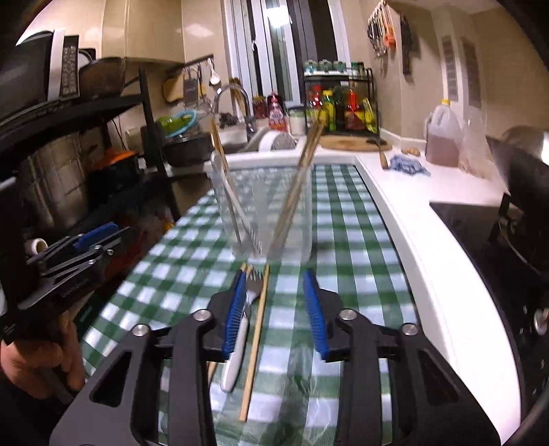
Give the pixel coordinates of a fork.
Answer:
(243, 329)

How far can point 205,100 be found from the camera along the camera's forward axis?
1.19 m

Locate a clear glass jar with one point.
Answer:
[264,213]

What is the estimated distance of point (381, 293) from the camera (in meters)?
0.26

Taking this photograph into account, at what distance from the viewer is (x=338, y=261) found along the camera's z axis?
1.069ft

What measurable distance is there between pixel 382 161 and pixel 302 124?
0.71 metres

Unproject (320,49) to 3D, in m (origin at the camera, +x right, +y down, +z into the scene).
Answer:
(0.295, -1.106, 0.965)

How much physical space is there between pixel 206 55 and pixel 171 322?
1.50 m

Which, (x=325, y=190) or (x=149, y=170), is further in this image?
(x=149, y=170)

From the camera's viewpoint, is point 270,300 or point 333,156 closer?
point 270,300

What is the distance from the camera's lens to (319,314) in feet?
0.27

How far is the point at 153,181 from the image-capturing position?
32.03 inches

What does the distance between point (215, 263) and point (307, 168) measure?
220mm

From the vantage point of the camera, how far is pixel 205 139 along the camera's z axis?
769mm

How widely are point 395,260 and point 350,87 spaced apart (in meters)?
1.05

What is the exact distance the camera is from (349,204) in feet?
1.59

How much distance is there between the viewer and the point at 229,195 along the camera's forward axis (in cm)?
30.0

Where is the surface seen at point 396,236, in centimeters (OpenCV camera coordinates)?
(20.1, 1.9, 30.6)

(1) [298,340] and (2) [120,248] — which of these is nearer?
(2) [120,248]

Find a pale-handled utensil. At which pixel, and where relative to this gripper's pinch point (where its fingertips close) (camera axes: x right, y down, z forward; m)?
[237, 206], offset (-0.056, -0.064, 0.180)
